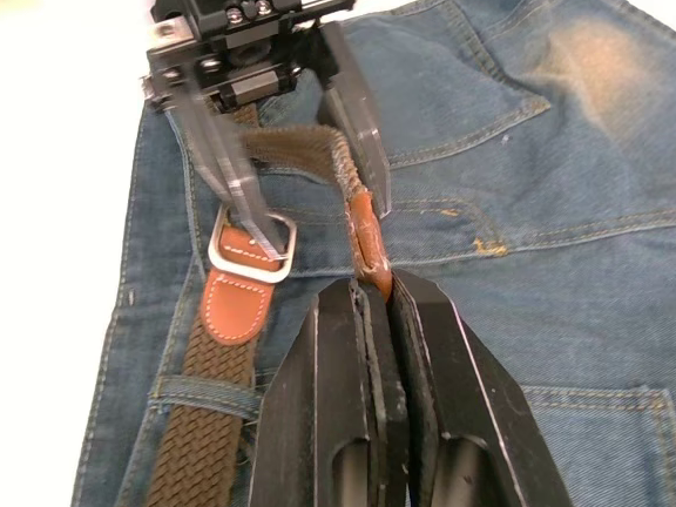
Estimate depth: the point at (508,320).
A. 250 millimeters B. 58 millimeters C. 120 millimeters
A
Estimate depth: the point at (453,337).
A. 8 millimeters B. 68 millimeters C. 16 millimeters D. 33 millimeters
B
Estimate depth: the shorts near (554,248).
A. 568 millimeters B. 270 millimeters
B
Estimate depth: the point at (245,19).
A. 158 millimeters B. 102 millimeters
A
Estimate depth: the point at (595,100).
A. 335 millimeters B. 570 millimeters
A
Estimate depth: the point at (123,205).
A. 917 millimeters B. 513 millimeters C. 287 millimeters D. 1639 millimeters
C
